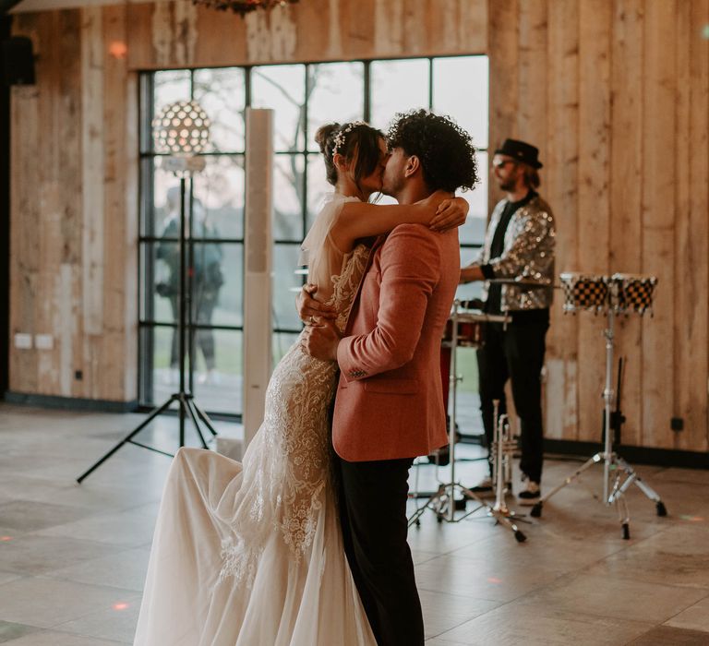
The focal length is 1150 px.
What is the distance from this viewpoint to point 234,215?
8.77 meters

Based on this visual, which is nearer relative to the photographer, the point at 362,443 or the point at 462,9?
the point at 362,443

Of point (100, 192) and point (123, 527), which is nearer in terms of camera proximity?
point (123, 527)

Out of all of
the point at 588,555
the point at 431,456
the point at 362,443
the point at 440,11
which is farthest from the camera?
the point at 440,11

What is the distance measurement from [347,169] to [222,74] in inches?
231

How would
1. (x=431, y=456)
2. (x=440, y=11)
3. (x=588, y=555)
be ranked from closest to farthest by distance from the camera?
(x=588, y=555) → (x=431, y=456) → (x=440, y=11)

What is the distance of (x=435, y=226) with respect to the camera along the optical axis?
9.00 feet

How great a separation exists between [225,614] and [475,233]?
546cm

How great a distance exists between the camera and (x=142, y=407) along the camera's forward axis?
921 cm

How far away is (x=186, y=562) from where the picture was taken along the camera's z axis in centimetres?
310

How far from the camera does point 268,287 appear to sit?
20.0ft

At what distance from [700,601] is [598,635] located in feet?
2.04

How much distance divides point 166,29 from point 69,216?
1694 millimetres

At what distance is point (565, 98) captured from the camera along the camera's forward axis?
730 cm

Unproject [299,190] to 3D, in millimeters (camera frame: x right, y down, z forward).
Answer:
(-402, -970, 8461)

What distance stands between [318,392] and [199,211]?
19.9 feet

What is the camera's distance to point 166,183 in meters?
9.10

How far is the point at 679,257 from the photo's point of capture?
7.03 metres

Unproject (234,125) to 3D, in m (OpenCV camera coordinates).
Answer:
(-0.90, -1.49, 8.70)

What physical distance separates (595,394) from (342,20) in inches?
123

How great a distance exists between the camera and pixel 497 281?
5.36 m

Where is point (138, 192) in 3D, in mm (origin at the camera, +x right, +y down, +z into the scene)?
(-1700, -1030, 9109)
